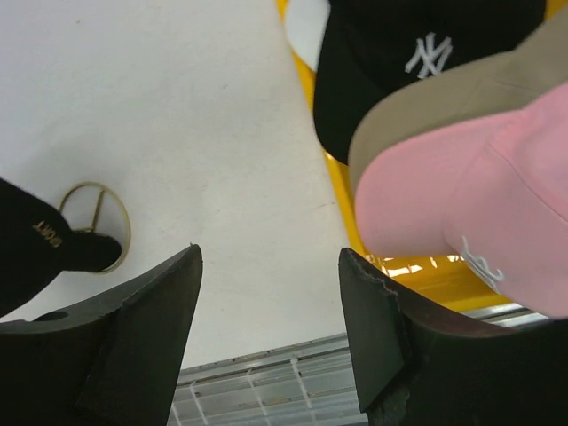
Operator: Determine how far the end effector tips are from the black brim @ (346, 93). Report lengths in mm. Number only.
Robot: 222
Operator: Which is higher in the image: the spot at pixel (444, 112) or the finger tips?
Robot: the spot at pixel (444, 112)
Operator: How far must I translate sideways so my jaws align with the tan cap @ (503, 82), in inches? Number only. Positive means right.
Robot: 6.5
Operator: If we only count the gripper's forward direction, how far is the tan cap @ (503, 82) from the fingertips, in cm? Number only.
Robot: 15.6
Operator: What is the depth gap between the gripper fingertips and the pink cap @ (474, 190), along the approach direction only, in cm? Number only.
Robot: 9.1
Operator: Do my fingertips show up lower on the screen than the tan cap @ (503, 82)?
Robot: yes
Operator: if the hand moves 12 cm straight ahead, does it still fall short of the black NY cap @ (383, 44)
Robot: yes
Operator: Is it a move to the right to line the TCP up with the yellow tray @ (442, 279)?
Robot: yes
